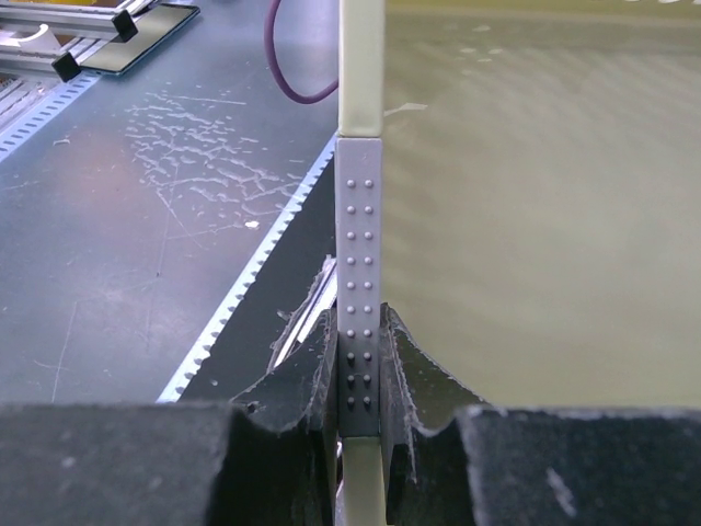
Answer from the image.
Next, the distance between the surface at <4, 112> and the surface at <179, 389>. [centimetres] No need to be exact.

About 46 cm.

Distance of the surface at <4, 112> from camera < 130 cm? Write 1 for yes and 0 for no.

1

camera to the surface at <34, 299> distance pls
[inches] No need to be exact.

Looks like 15 in.

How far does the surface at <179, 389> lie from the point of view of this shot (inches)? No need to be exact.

Maybe 12 in.

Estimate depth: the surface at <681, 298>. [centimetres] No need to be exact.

Around 22 cm.

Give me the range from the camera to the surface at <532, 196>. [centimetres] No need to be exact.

20 cm or so.

